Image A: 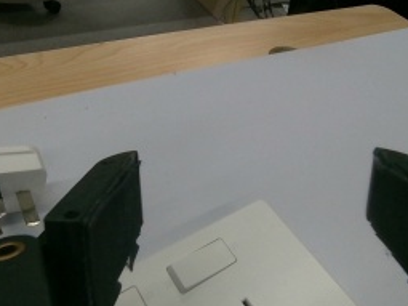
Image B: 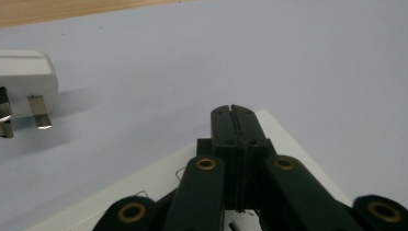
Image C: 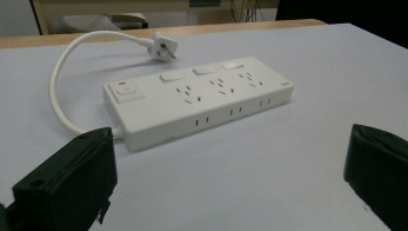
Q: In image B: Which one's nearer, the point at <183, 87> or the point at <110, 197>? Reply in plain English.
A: Pretty sure it's the point at <110, 197>.
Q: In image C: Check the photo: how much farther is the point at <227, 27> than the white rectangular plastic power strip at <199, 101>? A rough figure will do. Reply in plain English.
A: About 32 centimetres.
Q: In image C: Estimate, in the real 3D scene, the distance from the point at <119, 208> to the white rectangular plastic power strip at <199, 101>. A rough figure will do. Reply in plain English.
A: Around 13 centimetres, point to point.
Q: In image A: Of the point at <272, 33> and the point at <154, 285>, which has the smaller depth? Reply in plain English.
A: The point at <154, 285> is nearer.
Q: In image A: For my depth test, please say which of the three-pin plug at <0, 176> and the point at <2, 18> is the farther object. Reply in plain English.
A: It's the point at <2, 18>.
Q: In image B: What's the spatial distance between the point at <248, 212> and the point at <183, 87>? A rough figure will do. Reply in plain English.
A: About 10 centimetres apart.
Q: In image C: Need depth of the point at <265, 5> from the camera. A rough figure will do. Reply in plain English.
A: 180 centimetres or so.
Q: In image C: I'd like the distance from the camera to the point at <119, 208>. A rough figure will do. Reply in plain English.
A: About 19 centimetres.
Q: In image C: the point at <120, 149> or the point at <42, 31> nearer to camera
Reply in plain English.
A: Closer: the point at <120, 149>
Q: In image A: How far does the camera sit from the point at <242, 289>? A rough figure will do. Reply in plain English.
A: The point at <242, 289> sits about 15 centimetres away.
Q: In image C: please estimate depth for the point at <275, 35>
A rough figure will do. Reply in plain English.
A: I'd estimate 52 centimetres.
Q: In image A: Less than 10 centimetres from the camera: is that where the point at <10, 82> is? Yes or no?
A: no
